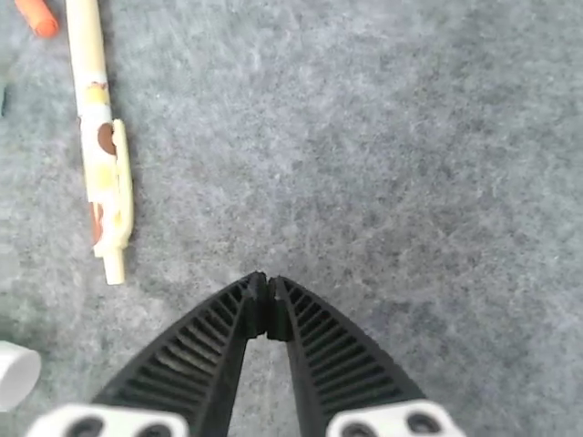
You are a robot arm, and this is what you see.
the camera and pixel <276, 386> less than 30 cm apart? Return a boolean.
True
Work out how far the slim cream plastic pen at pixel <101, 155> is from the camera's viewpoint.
About 14.4 cm from the camera.
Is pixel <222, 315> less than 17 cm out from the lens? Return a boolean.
True
